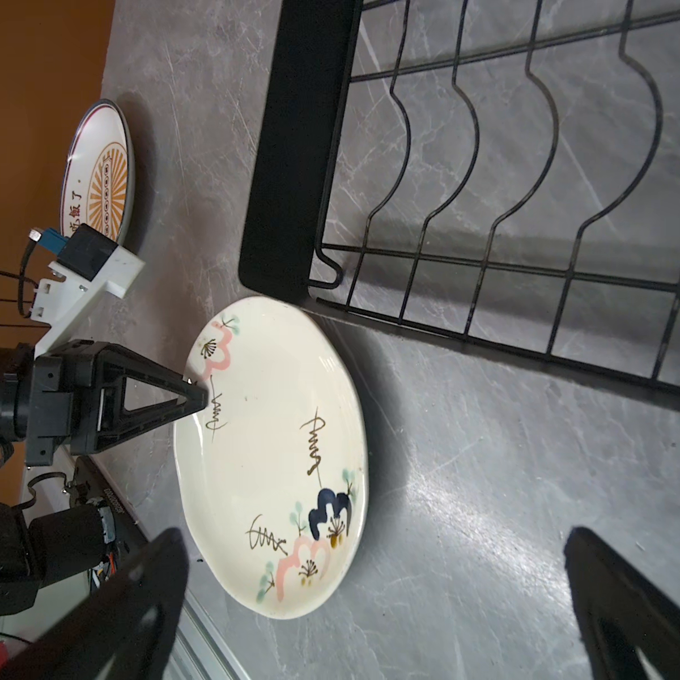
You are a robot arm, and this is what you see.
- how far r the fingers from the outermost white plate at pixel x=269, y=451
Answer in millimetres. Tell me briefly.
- Approximately 207 mm.
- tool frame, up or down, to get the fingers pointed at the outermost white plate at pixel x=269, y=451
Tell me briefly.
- It's down in the gripper's frame.
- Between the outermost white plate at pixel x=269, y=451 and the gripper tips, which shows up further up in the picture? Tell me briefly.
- In the picture, the outermost white plate at pixel x=269, y=451 appears further up.
